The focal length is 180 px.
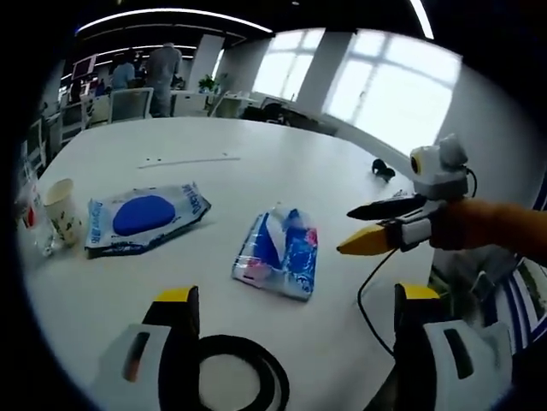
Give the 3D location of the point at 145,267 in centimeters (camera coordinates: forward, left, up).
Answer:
(16.3, 18.0, -6.9)

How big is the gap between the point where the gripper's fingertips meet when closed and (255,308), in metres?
0.093

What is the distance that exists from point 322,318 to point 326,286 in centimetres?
5.2

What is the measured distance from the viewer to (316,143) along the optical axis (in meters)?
1.024

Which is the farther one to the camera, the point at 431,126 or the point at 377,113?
the point at 377,113

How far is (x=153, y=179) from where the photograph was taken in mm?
296

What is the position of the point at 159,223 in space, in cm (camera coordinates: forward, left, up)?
(21.4, 19.3, -1.8)

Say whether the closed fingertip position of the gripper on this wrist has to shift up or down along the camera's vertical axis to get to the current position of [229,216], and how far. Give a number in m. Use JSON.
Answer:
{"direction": "up", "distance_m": 0.042}

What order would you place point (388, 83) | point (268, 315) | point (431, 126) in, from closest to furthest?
point (268, 315)
point (431, 126)
point (388, 83)

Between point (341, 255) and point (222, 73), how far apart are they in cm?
652.3

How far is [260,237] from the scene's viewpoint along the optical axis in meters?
0.263

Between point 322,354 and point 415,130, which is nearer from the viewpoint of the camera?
point 322,354

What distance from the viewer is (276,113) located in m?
2.382

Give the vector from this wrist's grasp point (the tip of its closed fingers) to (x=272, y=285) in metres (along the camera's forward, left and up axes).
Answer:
(0.076, 0.020, -0.037)

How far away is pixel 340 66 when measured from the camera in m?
2.103

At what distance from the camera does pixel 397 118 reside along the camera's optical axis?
72.34 inches

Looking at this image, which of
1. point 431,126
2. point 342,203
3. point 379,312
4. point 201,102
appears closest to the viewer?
point 379,312

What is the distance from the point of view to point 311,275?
24.0 cm

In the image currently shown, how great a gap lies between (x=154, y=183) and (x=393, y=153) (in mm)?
2428

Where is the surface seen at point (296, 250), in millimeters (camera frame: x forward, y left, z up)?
(267, -8, -58)

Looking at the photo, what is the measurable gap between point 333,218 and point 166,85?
2.637m

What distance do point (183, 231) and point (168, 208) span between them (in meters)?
0.050

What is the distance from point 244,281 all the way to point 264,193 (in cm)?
21.7

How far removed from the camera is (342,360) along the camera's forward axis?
0.152 meters

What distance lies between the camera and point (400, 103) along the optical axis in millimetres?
1741

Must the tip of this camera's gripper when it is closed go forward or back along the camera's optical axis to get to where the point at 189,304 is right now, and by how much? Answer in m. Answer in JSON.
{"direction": "back", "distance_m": 0.048}
